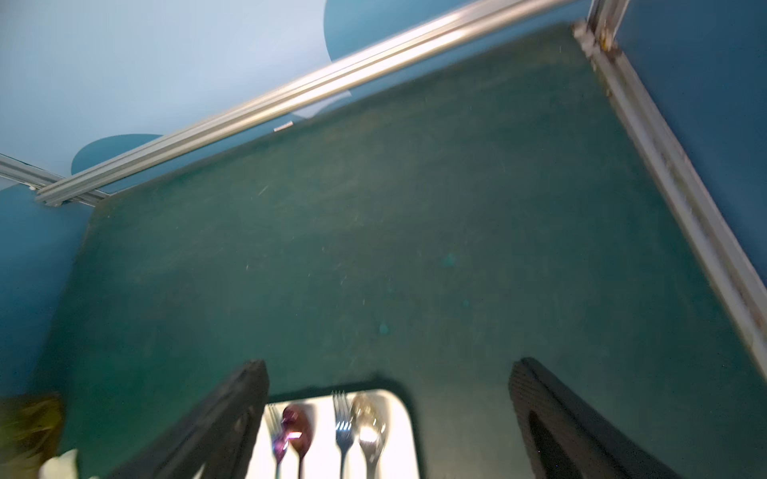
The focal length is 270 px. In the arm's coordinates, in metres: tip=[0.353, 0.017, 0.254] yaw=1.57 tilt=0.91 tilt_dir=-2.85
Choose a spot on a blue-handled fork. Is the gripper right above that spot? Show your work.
Blue-handled fork: pixel (342, 428)
Going straight down, the gripper lands at: (461, 361)
Error right in the picture ≈ -0.146 m
Error up in the picture ≈ -0.071 m
Picture right, in the arm's axes = (cos(yaw), sin(yaw)) = (cos(1.57), sin(1.57)) = (0.001, 1.000)
Picture up, in the arm's axes = (-sin(yaw), cos(yaw)) = (-1.000, 0.001)
Move = error right · picture right + error up · picture up = -0.146 · (0.001, 1.000) + (-0.071) · (-1.000, 0.001) = (0.071, -0.146) m
Goal = tip + move = (0.353, 0.017) + (0.071, -0.146) = (0.424, -0.129) m
Length of the move = √(0.071² + (-0.146)²) = 0.162 m
Lined up (within 0.02 m)? 0.162 ≥ 0.02, so no
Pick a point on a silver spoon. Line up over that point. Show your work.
Silver spoon: pixel (368, 418)
Going straight down, the gripper lands at: (461, 361)
Error right in the picture ≈ -0.113 m
Error up in the picture ≈ -0.059 m
Picture right, in the arm's axes = (cos(yaw), sin(yaw)) = (cos(1.57), sin(1.57)) = (0.001, 1.000)
Picture up, in the arm's axes = (-sin(yaw), cos(yaw)) = (-1.000, 0.001)
Move = error right · picture right + error up · picture up = -0.113 · (0.001, 1.000) + (-0.059) · (-1.000, 0.001) = (0.059, -0.113) m
Goal = tip + move = (0.353, 0.017) + (0.059, -0.113) = (0.412, -0.096) m
Length of the move = √(0.059² + (-0.113)²) = 0.127 m
Lined up already (within 0.02 m)? 0.127 ≥ 0.02, so no
